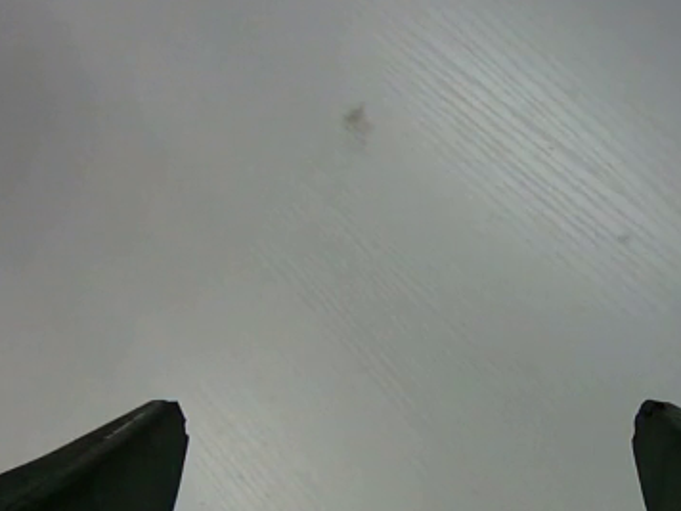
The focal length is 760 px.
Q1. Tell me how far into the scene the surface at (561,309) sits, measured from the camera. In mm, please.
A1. Roughly 325 millimetres.

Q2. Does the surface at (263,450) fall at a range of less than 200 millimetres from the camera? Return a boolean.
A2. False

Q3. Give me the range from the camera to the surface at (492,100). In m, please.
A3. Roughly 0.36 metres.

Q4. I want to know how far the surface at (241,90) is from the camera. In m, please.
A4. Roughly 0.41 metres.

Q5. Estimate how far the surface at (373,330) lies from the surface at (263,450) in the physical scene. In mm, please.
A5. Roughly 80 millimetres.

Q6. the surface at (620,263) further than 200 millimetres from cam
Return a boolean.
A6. True

